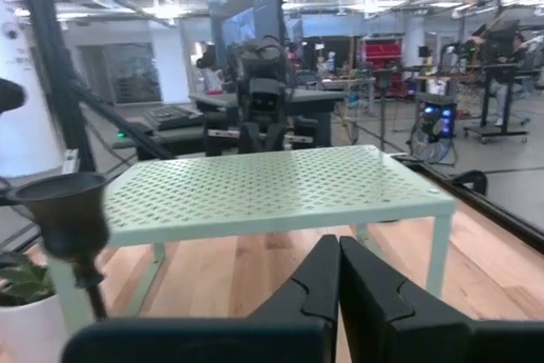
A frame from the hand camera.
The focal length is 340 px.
lateral offset of the pale green perforated metal board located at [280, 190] from the gripper fingers? Use centimeters. No need to be exact. Answer in a sentence.
Answer:
The sideways correction needed to align the end effector with the pale green perforated metal board is 4 cm left.
Side offset from my fingertips to the small green plant? Use centimeters. No need to be exact. Answer in a sentence.
Answer:
The side offset from the fingertips to the small green plant works out to 25 cm left.
Which way and how far, horizontally and vertically, to line the fingers up with the white plant pot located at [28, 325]? Use centimeters. No need to be exact. Answer in a sentence.
Answer:
The end effector points straight at the white plant pot after shifting 24 cm left and 14 cm down.
Need to align with the black holder located at [61, 199]: what's my horizontal and vertical correction? Use centimeters. No need to be exact. Answer in a sentence.
Answer:
Before approaching the black holder located at [61, 199], the arm must first move 10 cm left and 1 cm up.
would 9 cm of forward travel leave the gripper short of the small green plant
(Y/N)
Answer:
Y.
Could you estimate how far the pale green perforated metal board is from the camera? Use centimeters. No need to be exact. Answer in a sentence.
Answer:
The photo places the pale green perforated metal board at a depth of 31 cm.
Relative to the claw's center line in the wrist camera, how far up or down is the small green plant? Use centimeters. No need to be exact. Answer in a sentence.
Answer:
The up/down move of the end effector in its own frame that lines it up with the small green plant is 12 cm down.
